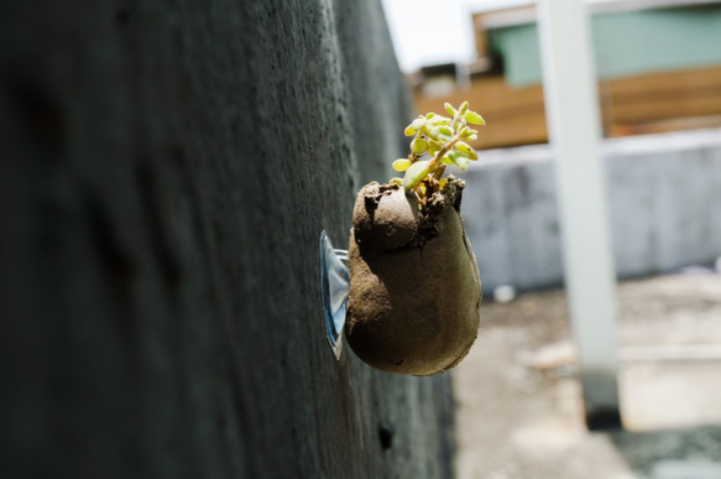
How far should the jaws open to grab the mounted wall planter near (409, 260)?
Around 62 millimetres across.

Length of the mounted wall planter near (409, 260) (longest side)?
104 millimetres or so.

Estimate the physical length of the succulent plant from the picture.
It measures roughly 41 millimetres.

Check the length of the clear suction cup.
Around 50 millimetres, longest side.

